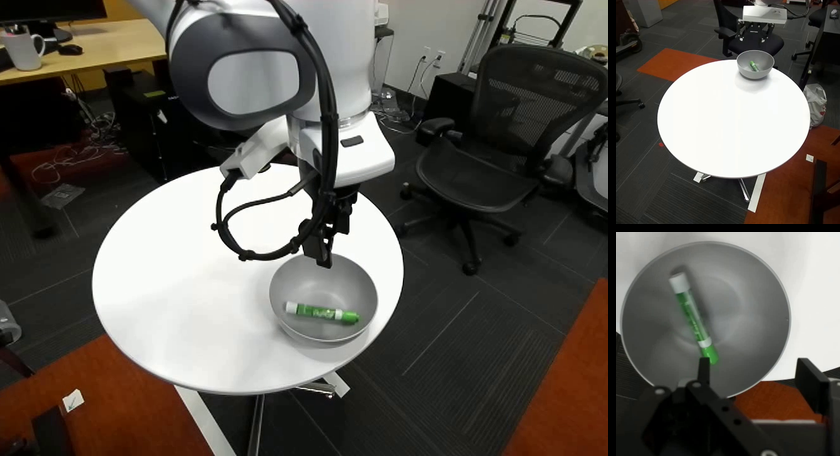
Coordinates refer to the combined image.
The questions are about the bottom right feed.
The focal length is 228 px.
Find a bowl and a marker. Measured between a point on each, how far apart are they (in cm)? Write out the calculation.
Bowl: pixel (758, 309), depth ≈ 26.9 cm
Marker: pixel (693, 317), depth ≈ 26.0 cm
Offset in the image plane ≈ 7.7 cm
Depth offset = 26.9 - 26.0 = 0.9 cm
Distance = sqrt(offset in the image plane^2 + depth offset^2) = sqrt(7.7^2 + 0.9^2) = 7.8 cm
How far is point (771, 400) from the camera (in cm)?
122.5
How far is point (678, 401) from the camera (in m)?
0.117
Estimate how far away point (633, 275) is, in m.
0.255
